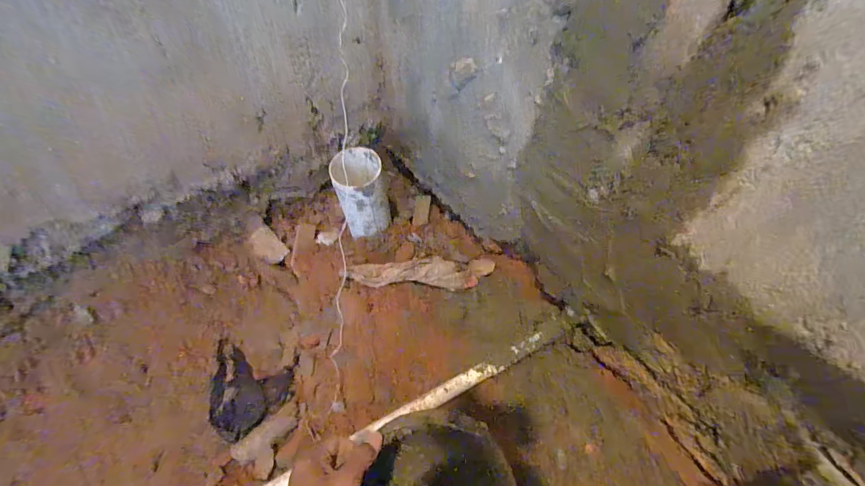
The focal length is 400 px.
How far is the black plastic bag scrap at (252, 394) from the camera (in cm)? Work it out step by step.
Edge pixels: (227, 338), (228, 441)
Physical size ≈ 17.7 cm
Size in pixels = √((228 - 227)² + (441 - 338)²) = 103 px
Depth = focal length × physical size / size in pixels = 400 × 17.7 / 103 = 68.7 cm
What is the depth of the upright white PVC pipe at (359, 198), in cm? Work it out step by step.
Edge pixels: (350, 147), (372, 236)
Physical size ≈ 17.2 cm
Size in pixels = √((372 - 350)² + (236 - 147)²) = 92 px
Depth = focal length × physical size / size in pixels = 400 × 17.2 / 92 = 74.8 cm
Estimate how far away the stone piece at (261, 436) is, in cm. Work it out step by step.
Edge pixels: (231, 457), (297, 404)
Physical size ≈ 13.2 cm
Size in pixels = √((297 - 231)² + (457 - 404)²) = 85 px
Depth = focal length × physical size / size in pixels = 400 × 13.2 / 85 = 62.1 cm
